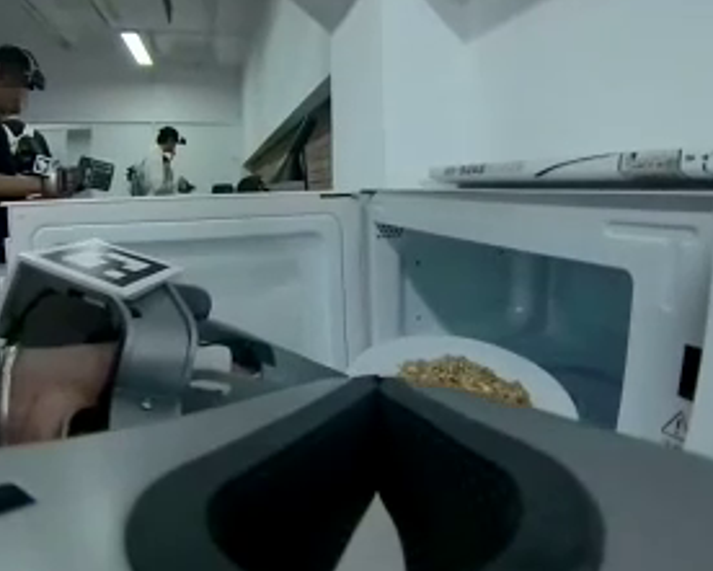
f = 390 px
Input: The spot at pixel (479, 360) to the spot at pixel (288, 27), how far (cm)? Roughly is fine. Number only.
Output: 229
Input: I need to know: is the spot at pixel (579, 220) nearer the camera than the plate seen at (455, 375) is?
Output: yes
Input: I want to know how far the spot at pixel (510, 9) is from the camera. Answer in cm. Roughly is fine. Number only.
Output: 56
Input: farther from camera: the spot at pixel (357, 321) than the spot at pixel (479, 360)?
Output: yes
Input: Is the spot at pixel (73, 288) more in the foreground than the spot at pixel (375, 1)?
Output: yes
Input: What is the distance between the camera and the spot at pixel (288, 27) (cm)? Roughly is fine. Number only.
Output: 191
Input: What distance is there between the plate seen at (455, 375) and the spot at pixel (357, 321) (cm)? Roughly is fine. Number only.
Output: 17
